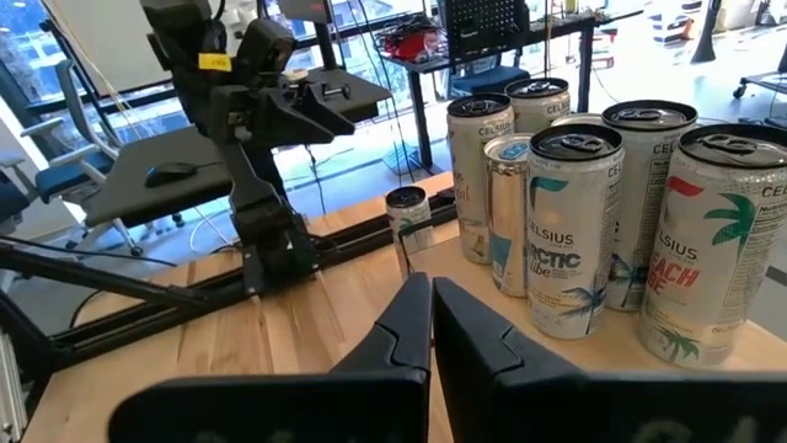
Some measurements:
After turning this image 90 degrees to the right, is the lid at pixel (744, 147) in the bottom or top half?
bottom
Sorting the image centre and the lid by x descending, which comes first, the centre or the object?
the object
